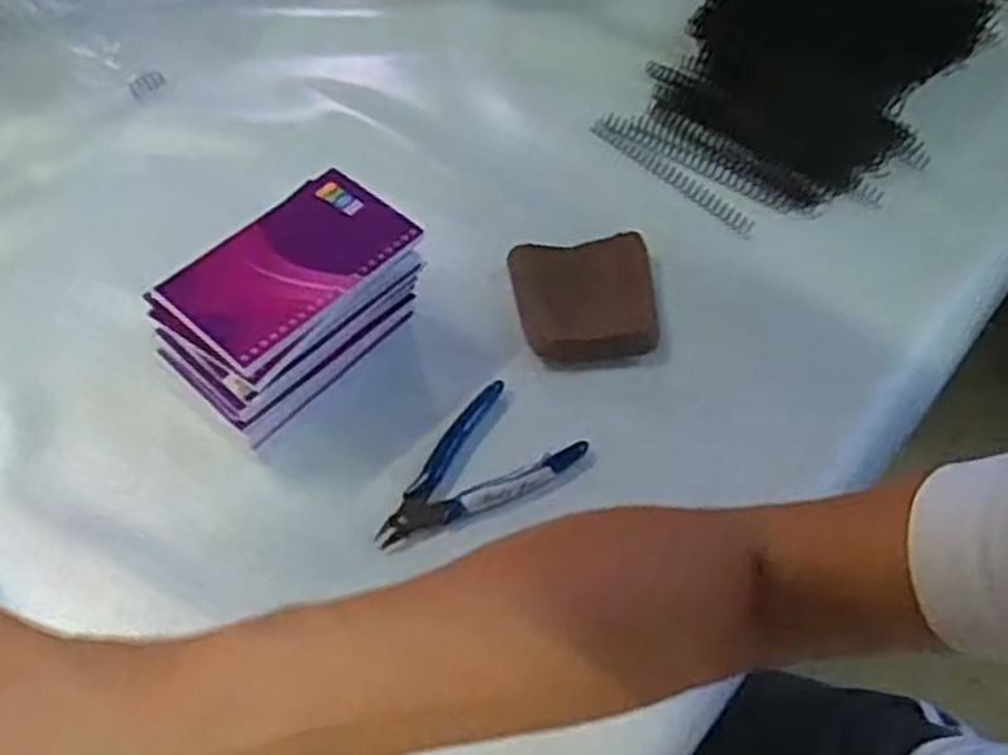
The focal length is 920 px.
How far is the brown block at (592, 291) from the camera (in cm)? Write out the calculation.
Edge pixels: (517, 309), (656, 292)
Physical size parallel to the image plane ≈ 8.8 cm
Apparent size = √((656 − 517)² + (309 − 292)²) = 140 px
Distance = focal length × physical size / apparent size = 920 × 8.8 / 140 = 57.8 cm
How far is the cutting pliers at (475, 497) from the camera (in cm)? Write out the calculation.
Edge pixels: (375, 539), (589, 445)
Physical size parallel to the image plane ≈ 13.0 cm
Apparent size = √((589 − 375)² + (539 − 445)²) = 234 px
Distance = focal length × physical size / apparent size = 920 × 13.0 / 234 = 51.1 cm
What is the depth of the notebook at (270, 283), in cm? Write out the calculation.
Edge pixels: (197, 337), (380, 199)
Physical size parallel to the image plane ≈ 12.8 cm
Apparent size = √((380 − 197)² + (337 − 199)²) = 229 px
Distance = focal length × physical size / apparent size = 920 × 12.8 / 229 = 51.4 cm
